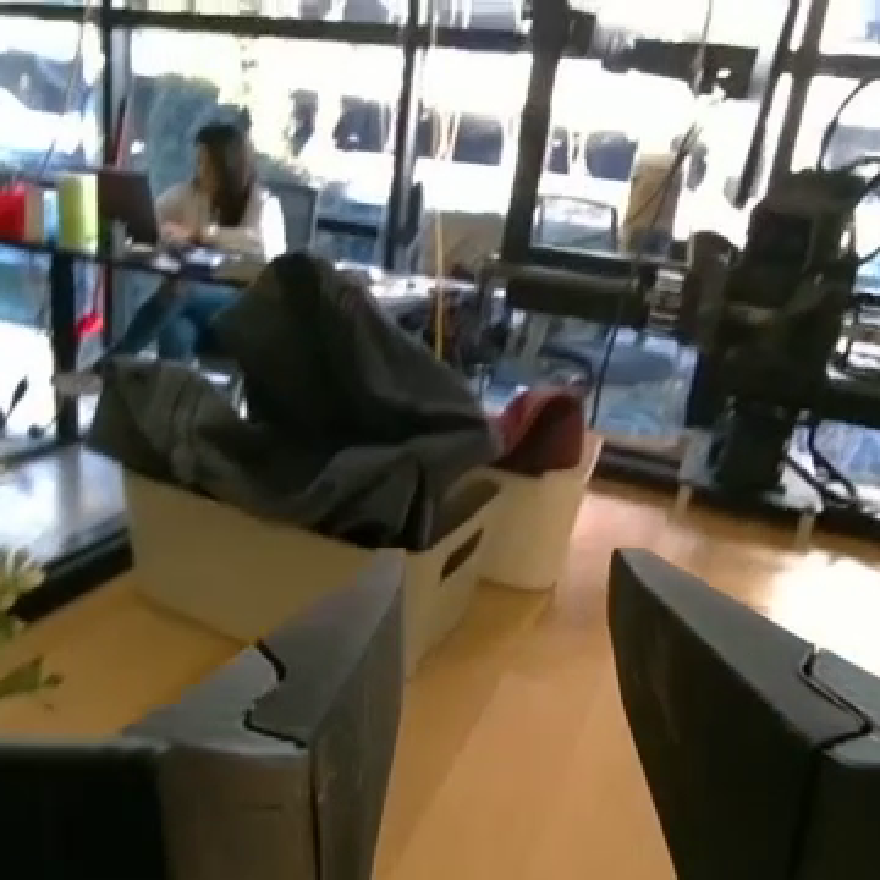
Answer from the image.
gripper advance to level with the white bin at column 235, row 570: 10.3 inches
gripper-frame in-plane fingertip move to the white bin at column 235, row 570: 4.6 inches to the left / 5.5 inches down
